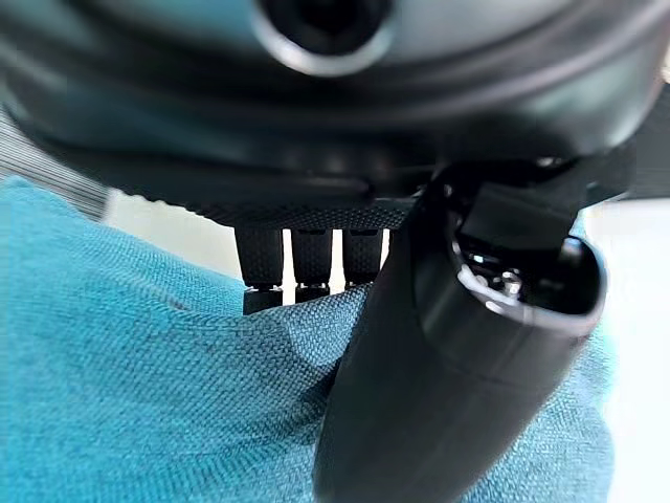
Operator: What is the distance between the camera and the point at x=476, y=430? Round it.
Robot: 7 centimetres
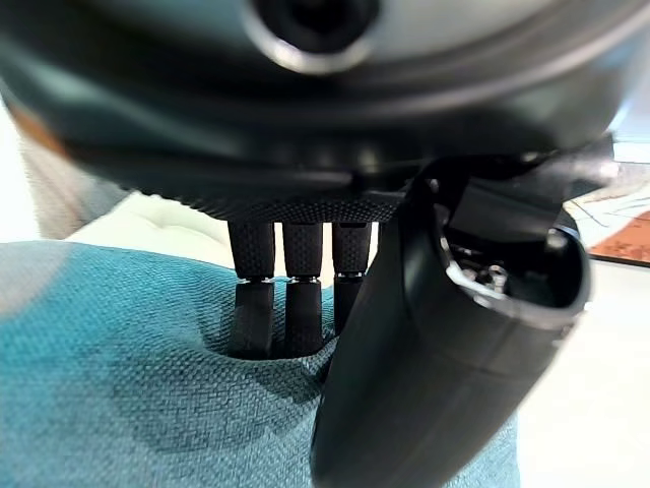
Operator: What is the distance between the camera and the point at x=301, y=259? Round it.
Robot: 12 centimetres
